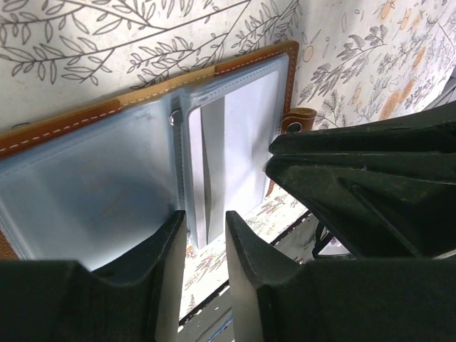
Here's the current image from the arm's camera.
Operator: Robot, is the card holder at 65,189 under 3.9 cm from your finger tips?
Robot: no
